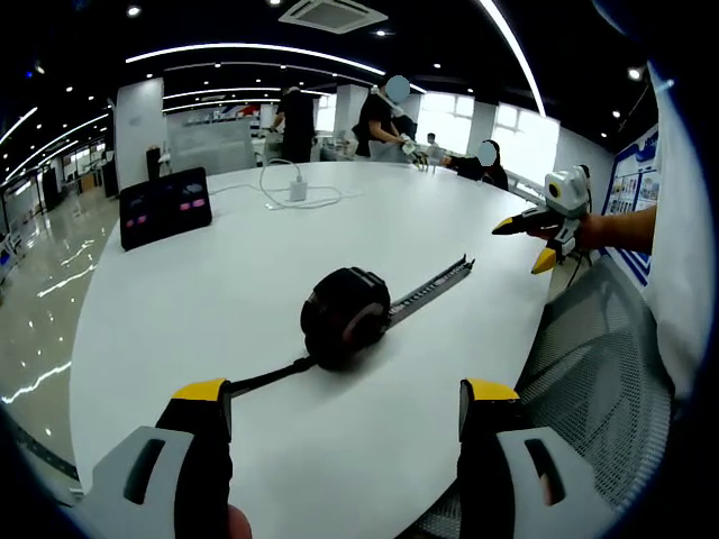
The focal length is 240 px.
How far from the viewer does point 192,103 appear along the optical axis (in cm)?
414.9

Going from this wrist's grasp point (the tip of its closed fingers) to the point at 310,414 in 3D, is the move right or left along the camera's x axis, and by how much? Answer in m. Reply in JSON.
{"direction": "left", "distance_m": 0.040}

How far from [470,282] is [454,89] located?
257.85 inches

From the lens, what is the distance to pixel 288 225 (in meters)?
0.47

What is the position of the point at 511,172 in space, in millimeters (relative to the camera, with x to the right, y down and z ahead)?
(3630, -2297, 4210)

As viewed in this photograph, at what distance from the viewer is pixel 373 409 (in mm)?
185

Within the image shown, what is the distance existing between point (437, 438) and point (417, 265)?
0.933 ft

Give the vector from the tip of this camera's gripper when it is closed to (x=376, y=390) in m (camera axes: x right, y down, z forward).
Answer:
(0.019, 0.051, 0.087)

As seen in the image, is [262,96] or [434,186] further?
[262,96]

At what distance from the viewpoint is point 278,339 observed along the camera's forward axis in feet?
0.78

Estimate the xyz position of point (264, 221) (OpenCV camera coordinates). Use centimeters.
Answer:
(-19.0, -10.9, 47.8)

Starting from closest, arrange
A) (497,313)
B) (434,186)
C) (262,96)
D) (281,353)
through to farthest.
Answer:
1. (281,353)
2. (497,313)
3. (434,186)
4. (262,96)

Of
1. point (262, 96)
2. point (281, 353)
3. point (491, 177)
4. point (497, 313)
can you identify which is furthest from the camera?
point (262, 96)

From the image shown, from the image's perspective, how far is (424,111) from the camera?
533.4 centimetres

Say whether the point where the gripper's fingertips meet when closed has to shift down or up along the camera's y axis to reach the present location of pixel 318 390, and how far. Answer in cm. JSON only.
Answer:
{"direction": "down", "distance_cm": 4.8}

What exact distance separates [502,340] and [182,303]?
42.7 centimetres

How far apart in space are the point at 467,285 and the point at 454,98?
21.720ft

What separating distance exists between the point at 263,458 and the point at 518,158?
6.03m

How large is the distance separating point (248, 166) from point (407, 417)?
4.148ft

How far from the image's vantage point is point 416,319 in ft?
0.94

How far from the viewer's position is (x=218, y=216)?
0.49 m

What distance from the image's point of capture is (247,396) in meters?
0.18

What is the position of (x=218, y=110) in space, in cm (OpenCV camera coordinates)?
(-383.0, -460.9, 478.5)

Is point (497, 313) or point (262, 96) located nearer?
point (497, 313)

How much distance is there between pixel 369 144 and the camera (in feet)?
4.81

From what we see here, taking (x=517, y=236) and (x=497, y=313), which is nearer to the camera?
(x=497, y=313)

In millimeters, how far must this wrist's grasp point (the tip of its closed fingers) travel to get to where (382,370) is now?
116
